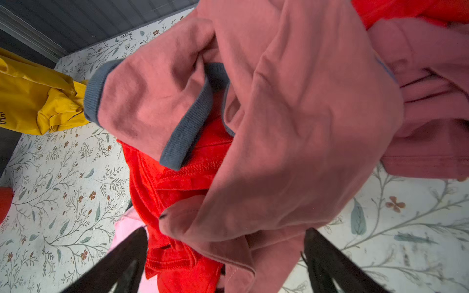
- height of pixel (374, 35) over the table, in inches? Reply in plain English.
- It's 3.3 inches up.
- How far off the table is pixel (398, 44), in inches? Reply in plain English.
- Its height is 3.2 inches.
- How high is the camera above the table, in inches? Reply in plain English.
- It's 8.7 inches up.
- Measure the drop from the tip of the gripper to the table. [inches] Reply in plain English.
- The drop is 4.8 inches.
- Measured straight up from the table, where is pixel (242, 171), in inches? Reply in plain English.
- Its height is 5.0 inches.
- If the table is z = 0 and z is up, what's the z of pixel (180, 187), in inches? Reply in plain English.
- It's 4.0 inches up.
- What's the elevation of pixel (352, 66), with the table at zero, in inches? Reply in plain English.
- It's 3.9 inches up.
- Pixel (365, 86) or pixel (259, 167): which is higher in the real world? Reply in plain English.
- It's pixel (259, 167).
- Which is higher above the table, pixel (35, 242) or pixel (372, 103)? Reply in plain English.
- Pixel (372, 103) is higher.
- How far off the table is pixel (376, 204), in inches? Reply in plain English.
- It's 0.0 inches up.
